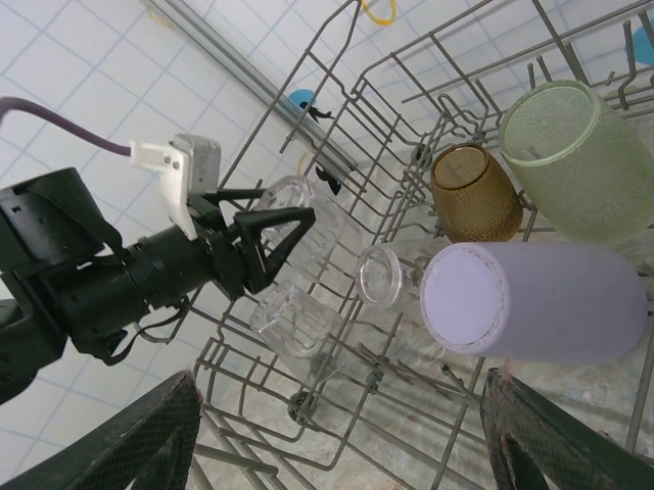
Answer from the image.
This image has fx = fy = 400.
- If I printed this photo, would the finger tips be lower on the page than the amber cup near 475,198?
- yes
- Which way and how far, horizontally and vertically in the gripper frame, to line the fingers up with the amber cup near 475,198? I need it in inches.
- 4.5 inches to the right, 1.4 inches down
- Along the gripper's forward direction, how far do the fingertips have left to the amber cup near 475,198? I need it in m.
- 0.241 meters
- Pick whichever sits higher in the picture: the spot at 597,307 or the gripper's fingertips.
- the spot at 597,307
